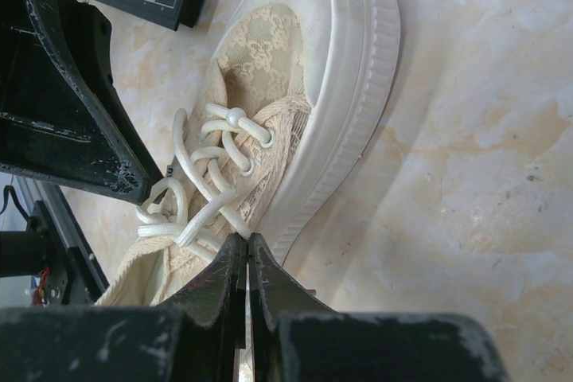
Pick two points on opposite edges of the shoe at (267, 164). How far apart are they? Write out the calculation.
Real size ≈ 9.5 cm
Edge pixels: (178, 112), (326, 199)
Size in the image = sqrt((326 - 178)^2 + (199 - 112)^2) = 172 px
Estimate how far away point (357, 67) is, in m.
0.145
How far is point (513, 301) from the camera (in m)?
0.128
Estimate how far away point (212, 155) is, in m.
0.170
